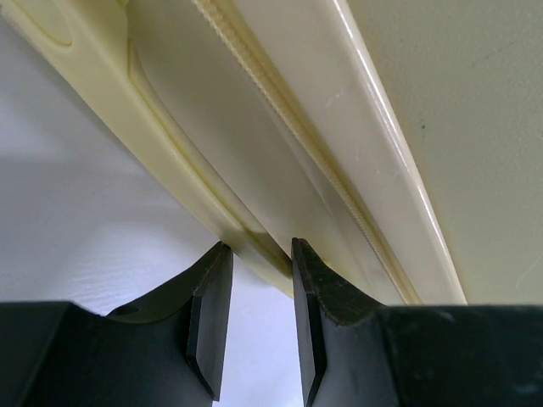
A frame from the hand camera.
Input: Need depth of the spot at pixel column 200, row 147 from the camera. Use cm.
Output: 13.4 cm or so.
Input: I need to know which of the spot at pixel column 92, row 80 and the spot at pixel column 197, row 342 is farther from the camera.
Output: It's the spot at pixel column 92, row 80.
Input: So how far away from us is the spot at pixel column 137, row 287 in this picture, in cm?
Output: It's about 17.1 cm away.
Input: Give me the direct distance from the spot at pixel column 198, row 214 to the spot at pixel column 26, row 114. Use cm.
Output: The distance is about 8.3 cm.
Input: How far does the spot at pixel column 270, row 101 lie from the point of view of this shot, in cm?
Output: 11.6 cm.
